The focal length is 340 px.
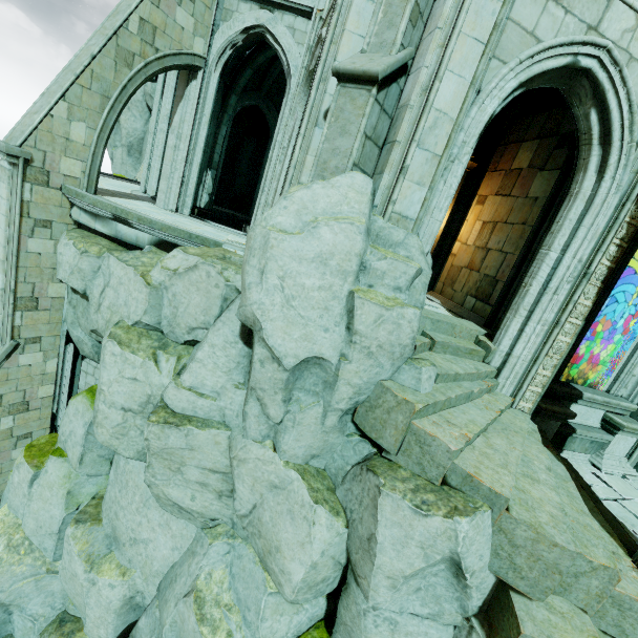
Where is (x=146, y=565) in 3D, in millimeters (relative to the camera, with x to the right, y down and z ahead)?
(-3782, 5383, 7299)

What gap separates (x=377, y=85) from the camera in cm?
484

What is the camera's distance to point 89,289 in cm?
761

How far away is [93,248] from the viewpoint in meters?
7.42

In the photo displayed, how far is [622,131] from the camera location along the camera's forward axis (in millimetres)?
5700

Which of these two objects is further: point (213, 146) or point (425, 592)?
point (213, 146)

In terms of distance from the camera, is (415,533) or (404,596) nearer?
(415,533)

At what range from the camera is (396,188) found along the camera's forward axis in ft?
16.5

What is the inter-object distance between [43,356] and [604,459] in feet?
49.6

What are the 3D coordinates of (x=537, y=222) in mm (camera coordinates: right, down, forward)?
(4932, -2168, 7644)

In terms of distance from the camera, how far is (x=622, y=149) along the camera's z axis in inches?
228

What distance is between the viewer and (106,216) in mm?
8150

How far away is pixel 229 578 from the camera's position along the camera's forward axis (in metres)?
6.34

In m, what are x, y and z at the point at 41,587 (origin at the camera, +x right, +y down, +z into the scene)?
(-7.12, 6.87, 8.52)

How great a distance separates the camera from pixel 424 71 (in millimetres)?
4758

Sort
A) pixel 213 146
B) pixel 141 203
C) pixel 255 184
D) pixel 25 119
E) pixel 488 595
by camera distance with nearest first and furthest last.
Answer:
pixel 488 595, pixel 25 119, pixel 141 203, pixel 213 146, pixel 255 184

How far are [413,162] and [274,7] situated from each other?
8249 millimetres

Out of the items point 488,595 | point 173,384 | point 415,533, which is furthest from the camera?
point 173,384

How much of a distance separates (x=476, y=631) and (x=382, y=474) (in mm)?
2183

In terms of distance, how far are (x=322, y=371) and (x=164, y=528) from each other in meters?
5.38

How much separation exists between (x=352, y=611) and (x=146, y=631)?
4.97m

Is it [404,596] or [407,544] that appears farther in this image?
[404,596]

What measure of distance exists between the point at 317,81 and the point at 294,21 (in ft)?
18.9
